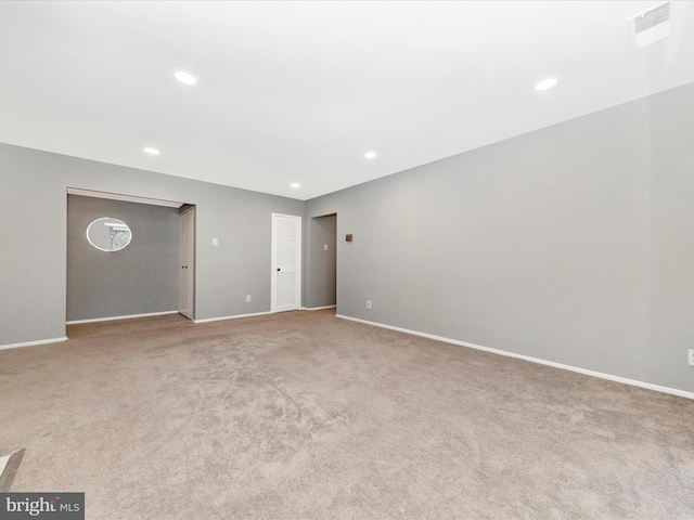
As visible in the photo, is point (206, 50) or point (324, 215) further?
point (324, 215)

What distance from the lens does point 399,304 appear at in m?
4.45

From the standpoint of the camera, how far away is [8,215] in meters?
3.48

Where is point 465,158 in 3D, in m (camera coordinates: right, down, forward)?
(1.60, -1.36, 3.67)

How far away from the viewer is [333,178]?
4781mm

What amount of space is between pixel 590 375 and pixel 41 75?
555 centimetres

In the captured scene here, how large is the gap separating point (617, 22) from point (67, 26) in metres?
3.46

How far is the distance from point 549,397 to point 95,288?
7.06 m

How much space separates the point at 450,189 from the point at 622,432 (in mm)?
2967

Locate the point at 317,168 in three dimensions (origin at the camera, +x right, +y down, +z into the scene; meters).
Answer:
(-0.47, -1.43, 4.27)

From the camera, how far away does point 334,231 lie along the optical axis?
687 cm

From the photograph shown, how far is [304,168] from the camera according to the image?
14.0ft

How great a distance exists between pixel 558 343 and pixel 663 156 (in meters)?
1.94

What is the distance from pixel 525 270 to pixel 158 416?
376 cm

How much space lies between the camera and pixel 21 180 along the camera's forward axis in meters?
3.56

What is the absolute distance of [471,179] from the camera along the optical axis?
3.61 meters

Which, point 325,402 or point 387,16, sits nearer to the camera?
point 387,16

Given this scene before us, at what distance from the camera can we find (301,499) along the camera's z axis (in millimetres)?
1311

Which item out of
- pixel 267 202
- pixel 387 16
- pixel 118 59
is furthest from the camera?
pixel 267 202

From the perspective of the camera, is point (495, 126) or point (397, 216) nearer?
point (495, 126)

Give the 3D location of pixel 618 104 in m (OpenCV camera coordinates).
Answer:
(2.56, -1.47, 2.57)

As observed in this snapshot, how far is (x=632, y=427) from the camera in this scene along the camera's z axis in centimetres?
189

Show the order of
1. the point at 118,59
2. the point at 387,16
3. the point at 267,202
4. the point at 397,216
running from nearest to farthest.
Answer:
the point at 387,16
the point at 118,59
the point at 397,216
the point at 267,202
